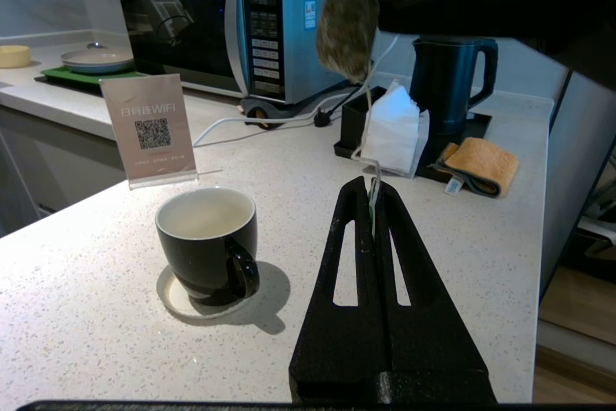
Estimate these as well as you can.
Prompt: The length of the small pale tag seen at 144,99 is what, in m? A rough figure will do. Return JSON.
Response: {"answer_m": 0.16}

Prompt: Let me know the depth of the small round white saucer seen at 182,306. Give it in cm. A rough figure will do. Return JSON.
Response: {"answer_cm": 37}

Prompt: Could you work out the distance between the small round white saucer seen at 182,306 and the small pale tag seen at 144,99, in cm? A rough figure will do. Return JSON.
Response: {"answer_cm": 31}

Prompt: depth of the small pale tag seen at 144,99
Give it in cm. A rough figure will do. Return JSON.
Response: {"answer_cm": 51}

